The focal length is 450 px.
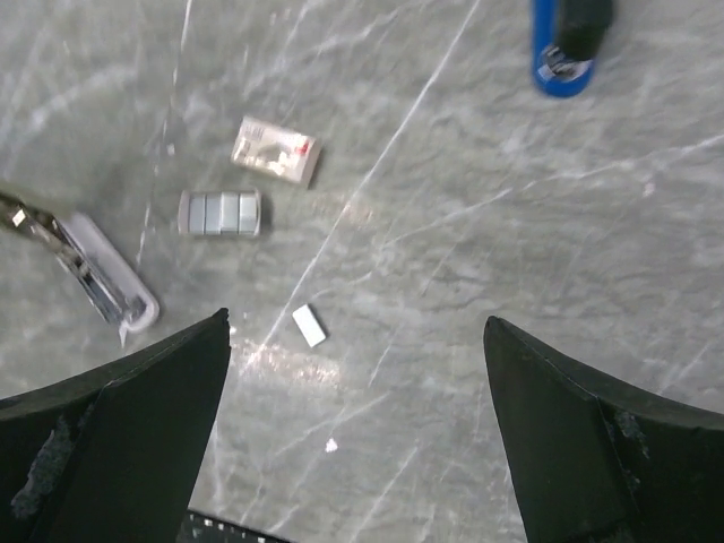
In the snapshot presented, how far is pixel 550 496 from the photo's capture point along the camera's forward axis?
0.092m

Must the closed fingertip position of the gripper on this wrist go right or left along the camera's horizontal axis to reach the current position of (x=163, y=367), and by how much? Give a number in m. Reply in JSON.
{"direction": "left", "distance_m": 0.042}

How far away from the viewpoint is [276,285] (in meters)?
0.314

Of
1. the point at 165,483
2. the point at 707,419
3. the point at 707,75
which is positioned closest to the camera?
the point at 707,419

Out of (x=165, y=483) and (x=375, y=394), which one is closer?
(x=165, y=483)

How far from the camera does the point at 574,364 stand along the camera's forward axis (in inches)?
3.95

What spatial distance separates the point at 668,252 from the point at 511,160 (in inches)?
4.36

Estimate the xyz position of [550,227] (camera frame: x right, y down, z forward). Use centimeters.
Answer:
(11.5, -2.6, 28.3)

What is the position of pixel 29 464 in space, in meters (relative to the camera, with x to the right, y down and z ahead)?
(-0.048, 0.028, 0.063)

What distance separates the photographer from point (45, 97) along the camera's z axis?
0.352 m

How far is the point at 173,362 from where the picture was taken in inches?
4.19

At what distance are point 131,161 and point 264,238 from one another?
0.124 meters

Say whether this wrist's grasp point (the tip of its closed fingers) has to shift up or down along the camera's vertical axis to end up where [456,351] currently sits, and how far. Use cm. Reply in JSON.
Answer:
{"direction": "down", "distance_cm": 3.5}

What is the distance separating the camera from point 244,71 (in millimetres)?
322

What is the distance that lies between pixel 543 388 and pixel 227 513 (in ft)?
0.980

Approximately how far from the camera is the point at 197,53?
12.97 inches

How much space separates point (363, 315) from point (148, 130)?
0.215m

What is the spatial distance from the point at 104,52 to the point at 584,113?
35.6 centimetres

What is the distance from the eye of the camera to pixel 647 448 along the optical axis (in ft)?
0.197

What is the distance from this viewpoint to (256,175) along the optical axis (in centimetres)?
31.9

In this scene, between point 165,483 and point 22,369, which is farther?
point 22,369

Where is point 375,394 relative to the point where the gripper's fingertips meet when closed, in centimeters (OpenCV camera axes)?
(0.9, 6.6, 15.0)

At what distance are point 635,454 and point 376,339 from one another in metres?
0.241

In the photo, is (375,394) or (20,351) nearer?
(375,394)

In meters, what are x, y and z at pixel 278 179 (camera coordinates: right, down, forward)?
(-0.065, -0.064, 0.316)

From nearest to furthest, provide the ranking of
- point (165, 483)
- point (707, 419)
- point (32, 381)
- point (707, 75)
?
1. point (707, 419)
2. point (165, 483)
3. point (707, 75)
4. point (32, 381)

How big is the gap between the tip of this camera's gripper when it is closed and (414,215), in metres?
0.162
